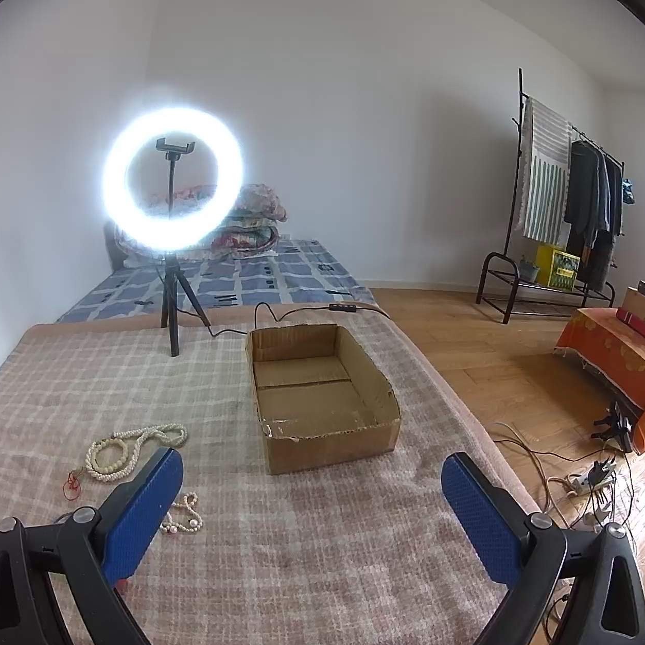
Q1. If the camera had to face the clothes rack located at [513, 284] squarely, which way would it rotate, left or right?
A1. right

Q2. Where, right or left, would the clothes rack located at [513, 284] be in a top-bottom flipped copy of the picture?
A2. right

